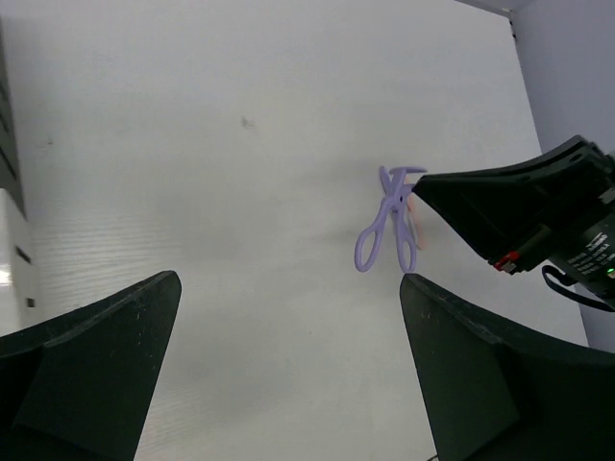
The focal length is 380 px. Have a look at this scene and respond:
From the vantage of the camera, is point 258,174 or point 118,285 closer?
point 118,285

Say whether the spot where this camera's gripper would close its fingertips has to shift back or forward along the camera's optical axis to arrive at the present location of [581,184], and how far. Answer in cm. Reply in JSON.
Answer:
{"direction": "forward", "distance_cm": 9.3}

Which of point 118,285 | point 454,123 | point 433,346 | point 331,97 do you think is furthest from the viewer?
point 454,123

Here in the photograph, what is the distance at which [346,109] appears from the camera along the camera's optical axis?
492 mm

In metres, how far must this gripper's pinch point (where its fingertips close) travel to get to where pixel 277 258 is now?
0.261

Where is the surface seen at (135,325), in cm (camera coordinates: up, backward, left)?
(-2.7, -11.2, 5.0)

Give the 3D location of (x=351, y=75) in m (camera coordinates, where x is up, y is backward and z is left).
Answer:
(0.218, -0.507, -0.064)

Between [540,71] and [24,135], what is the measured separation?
0.913 metres

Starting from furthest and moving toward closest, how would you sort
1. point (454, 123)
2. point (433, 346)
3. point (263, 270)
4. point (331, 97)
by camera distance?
point (454, 123), point (331, 97), point (263, 270), point (433, 346)

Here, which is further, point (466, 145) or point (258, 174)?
point (466, 145)

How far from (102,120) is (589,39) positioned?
859mm

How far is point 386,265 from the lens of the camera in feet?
1.579

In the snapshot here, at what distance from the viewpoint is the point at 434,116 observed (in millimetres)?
577

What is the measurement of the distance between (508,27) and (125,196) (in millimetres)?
782

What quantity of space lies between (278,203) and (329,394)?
0.219 m

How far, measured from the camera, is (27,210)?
0.308 meters

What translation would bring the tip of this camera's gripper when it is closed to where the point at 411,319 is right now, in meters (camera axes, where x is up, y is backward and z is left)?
(-0.013, 0.014, -0.044)

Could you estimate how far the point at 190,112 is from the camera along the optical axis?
15.37 inches

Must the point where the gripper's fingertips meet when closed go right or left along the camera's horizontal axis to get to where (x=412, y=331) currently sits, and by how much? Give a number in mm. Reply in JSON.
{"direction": "right", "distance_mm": 44}

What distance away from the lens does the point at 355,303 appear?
0.448m

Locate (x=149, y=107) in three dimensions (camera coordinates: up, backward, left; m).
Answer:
(0.129, -0.370, 0.153)

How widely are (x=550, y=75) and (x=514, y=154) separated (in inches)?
10.06

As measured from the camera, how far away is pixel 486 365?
8.1cm

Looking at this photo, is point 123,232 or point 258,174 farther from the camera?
point 258,174

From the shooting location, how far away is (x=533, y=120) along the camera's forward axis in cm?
74.3

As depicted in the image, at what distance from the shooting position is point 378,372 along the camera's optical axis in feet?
1.470

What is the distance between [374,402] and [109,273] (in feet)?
1.054
